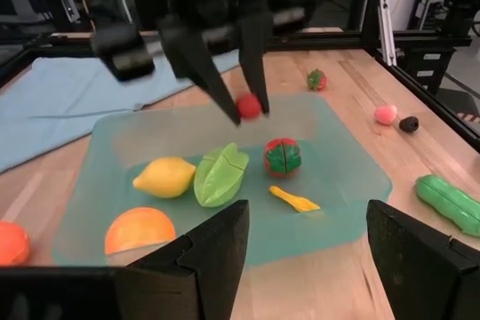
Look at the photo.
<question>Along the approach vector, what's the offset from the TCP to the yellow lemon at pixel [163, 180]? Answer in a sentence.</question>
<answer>In the gripper's forward direction, the gap from the tips to the yellow lemon at pixel [163, 180] measures 165 millimetres.</answer>
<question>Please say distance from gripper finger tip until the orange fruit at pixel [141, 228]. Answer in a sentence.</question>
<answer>The distance from the fingertips to the orange fruit at pixel [141, 228] is 162 millimetres.</answer>
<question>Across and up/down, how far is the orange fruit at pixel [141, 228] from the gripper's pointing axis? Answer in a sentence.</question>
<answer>The sideways and vertical offset from the gripper's axis to the orange fruit at pixel [141, 228] is 118 millimetres left and 65 millimetres down.</answer>
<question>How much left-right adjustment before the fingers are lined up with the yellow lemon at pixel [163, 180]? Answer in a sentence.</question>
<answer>The sideways correction needed to align the end effector with the yellow lemon at pixel [163, 180] is 130 millimetres left.</answer>
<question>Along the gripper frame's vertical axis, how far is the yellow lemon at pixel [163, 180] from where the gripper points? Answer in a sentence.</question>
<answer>For the arm to point straight at the yellow lemon at pixel [163, 180], its up/down shift in gripper coordinates is 58 millimetres down.</answer>
